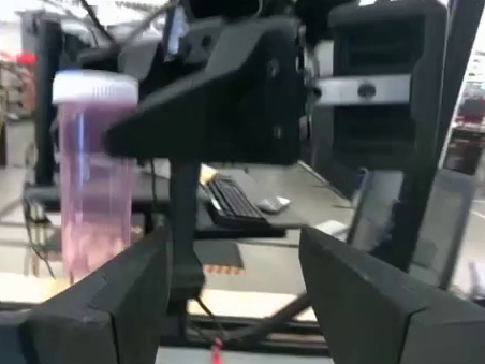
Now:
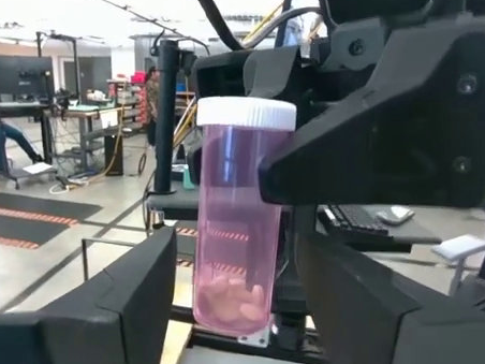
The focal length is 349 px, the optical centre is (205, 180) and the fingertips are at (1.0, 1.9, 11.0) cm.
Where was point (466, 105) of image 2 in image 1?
[275, 85]
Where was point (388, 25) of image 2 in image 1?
[226, 24]
